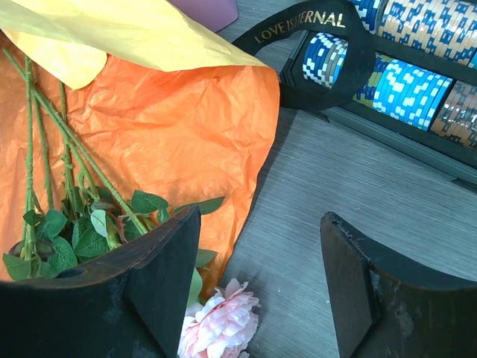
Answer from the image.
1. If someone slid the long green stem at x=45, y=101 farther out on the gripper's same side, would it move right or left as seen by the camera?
left
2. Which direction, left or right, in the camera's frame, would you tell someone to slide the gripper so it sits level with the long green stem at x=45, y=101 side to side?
left
